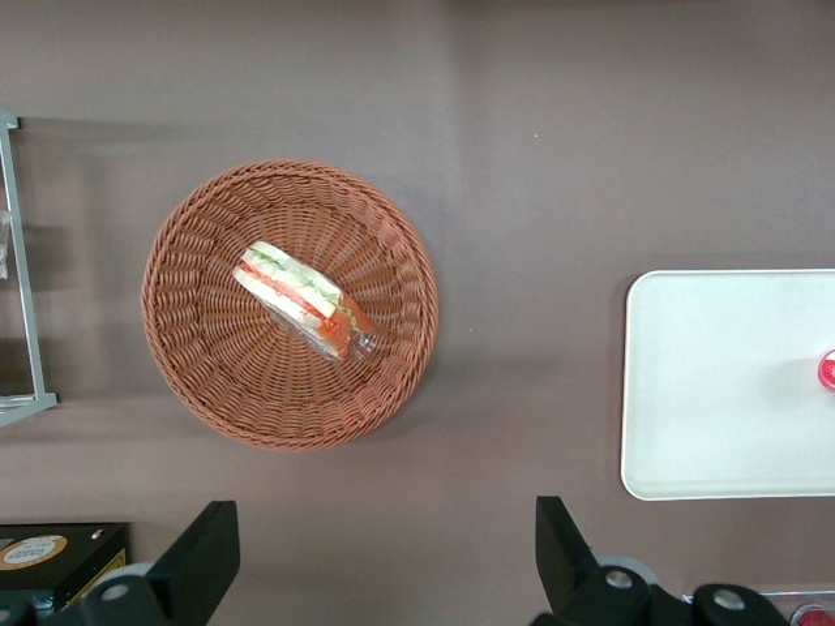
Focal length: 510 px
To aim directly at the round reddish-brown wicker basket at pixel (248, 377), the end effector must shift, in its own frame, down.
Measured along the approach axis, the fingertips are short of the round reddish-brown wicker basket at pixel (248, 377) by 15 inches.
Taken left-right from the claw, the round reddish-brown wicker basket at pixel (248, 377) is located 7 inches left.
